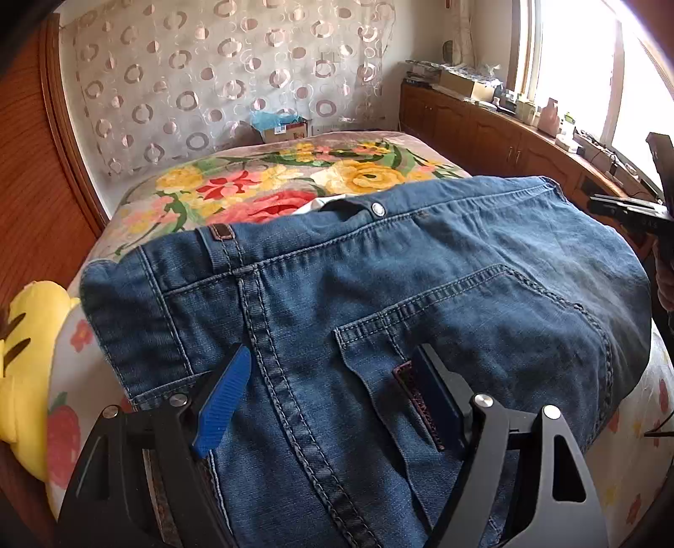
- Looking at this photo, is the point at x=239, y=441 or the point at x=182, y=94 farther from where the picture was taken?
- the point at x=182, y=94
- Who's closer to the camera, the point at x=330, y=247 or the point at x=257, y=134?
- the point at x=330, y=247
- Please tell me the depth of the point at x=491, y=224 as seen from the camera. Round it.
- 19 cm
